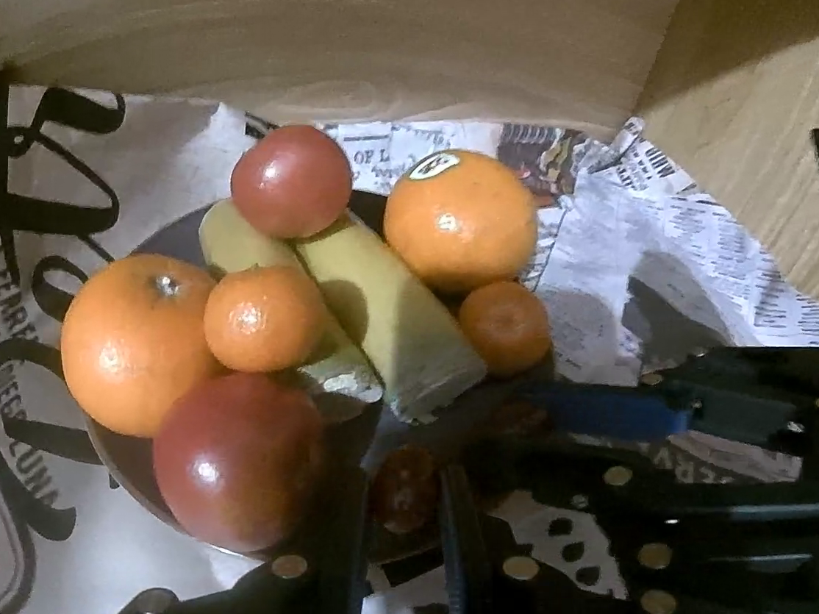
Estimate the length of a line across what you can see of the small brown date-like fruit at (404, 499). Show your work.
Physical size ≈ 2.5 cm
Opposite edges: (404, 445), (404, 533)
Size in the image = 533 - 445 = 88 px
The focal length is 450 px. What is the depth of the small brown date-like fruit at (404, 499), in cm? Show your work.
Distance from the camera = focal length · physical size / size in the image = 450 · 2.5 / 88 = 12.8 cm
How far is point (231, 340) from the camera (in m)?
0.110
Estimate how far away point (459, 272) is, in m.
0.176
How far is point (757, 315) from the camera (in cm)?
28.9
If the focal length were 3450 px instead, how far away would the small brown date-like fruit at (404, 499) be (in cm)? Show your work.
Distance from the camera = focal length · physical size / size in the image = 3450 · 2.5 / 88 = 98.0 cm
